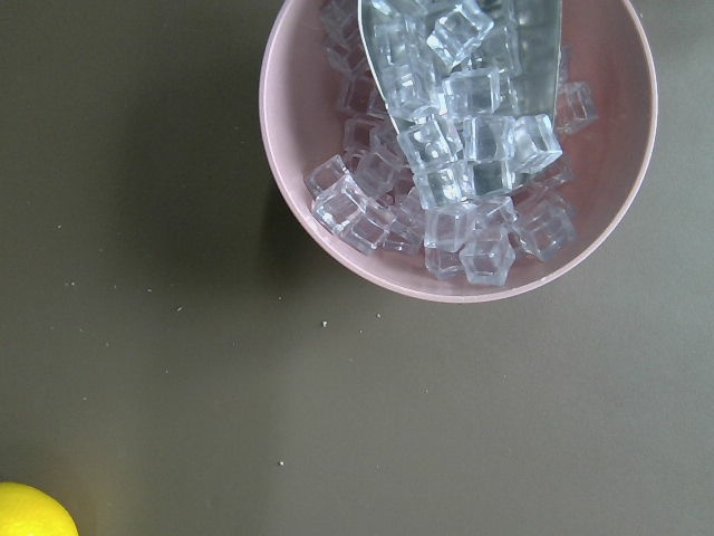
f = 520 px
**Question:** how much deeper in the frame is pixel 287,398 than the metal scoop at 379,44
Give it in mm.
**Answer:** 95

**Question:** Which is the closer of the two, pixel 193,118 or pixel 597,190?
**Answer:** pixel 597,190

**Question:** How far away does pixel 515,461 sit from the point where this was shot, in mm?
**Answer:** 359

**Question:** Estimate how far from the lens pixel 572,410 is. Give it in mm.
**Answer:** 360

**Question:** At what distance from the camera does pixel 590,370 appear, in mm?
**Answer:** 360

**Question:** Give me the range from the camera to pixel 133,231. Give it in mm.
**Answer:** 352

